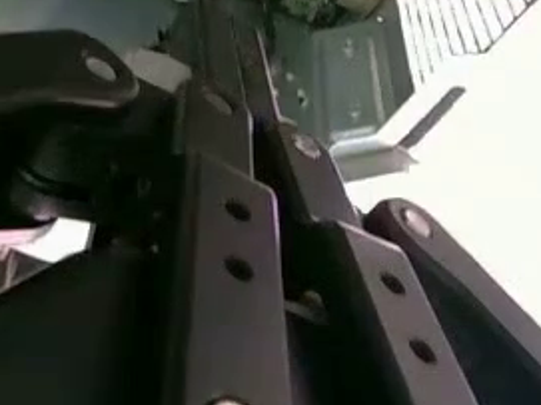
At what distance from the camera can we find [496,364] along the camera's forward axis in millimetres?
112

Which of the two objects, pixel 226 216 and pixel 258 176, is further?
pixel 258 176

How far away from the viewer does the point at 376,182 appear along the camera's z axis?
0.320 m

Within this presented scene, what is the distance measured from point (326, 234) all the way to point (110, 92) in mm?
35

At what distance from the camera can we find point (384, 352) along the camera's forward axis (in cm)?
8.7

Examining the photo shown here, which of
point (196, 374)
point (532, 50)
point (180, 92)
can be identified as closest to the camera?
point (196, 374)

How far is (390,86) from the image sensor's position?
1.145 feet

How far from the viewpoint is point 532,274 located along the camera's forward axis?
2.069 feet

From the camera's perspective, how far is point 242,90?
0.135m

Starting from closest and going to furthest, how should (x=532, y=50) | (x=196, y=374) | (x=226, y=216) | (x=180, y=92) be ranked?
(x=196, y=374) < (x=226, y=216) < (x=180, y=92) < (x=532, y=50)

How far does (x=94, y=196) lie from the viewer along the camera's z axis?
11.3 cm

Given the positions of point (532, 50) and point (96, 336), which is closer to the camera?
point (96, 336)

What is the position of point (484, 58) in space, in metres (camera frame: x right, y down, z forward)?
(0.071, -0.049, 0.276)

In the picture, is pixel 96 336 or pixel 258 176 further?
pixel 258 176

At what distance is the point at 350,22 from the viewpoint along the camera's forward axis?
42.5cm

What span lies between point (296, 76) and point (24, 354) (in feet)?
1.061

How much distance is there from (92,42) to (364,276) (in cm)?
5.2

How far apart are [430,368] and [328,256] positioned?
0.020m

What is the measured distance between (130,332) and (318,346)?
2.4 cm

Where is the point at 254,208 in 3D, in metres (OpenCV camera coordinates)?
(-0.002, 0.001, 0.099)

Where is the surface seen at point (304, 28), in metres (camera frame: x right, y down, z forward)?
(0.019, -0.096, 0.438)

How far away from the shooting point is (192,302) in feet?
0.252
